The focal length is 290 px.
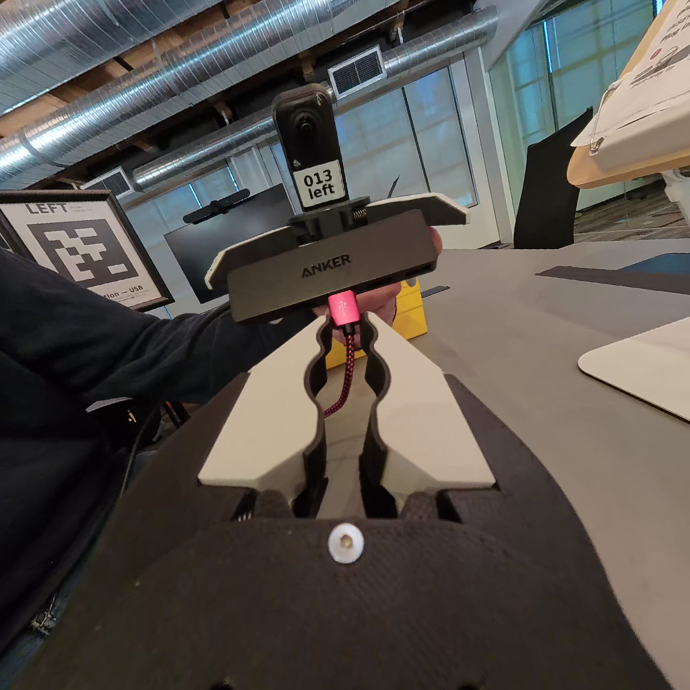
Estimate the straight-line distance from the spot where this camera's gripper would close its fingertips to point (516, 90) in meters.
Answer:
6.31

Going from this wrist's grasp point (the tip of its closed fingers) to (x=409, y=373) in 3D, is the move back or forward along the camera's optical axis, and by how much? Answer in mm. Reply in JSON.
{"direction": "back", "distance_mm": 58}

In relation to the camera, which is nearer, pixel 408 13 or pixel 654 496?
pixel 654 496

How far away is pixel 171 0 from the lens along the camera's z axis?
2.03m

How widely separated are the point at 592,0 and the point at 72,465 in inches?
284.55

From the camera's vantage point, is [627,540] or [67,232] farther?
[67,232]

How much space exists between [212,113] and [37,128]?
212.8 centimetres

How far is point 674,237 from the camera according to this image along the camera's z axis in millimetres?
2364

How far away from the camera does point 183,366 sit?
14.38 inches

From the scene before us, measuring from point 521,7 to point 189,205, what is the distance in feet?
16.71

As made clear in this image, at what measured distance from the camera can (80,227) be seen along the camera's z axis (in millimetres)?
686

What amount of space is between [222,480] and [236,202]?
4248mm

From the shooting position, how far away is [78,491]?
33.9 centimetres

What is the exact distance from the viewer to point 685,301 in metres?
0.31

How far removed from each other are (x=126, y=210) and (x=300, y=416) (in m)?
6.45

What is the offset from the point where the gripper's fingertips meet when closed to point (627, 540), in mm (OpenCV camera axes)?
(137, 110, -11)

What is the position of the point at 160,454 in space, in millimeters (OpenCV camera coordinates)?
(-43, 26, 68)

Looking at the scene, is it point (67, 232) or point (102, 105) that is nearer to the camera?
point (67, 232)

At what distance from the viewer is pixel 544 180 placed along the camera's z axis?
1.13m

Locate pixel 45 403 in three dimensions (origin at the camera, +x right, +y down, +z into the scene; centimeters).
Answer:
(-34.3, 6.7, 33.2)

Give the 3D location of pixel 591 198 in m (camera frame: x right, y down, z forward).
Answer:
(3.945, -2.336, 4.629)

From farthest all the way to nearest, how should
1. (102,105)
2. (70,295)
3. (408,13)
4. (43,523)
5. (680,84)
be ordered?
(408,13)
(102,105)
(70,295)
(43,523)
(680,84)

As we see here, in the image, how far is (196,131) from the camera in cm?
423.4

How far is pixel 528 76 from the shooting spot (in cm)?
434.8

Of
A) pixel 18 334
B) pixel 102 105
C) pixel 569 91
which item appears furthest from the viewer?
pixel 569 91

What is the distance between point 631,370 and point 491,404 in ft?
0.36

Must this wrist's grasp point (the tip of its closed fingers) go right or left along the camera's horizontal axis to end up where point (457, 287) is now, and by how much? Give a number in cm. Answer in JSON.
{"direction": "right", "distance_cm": 27.6}
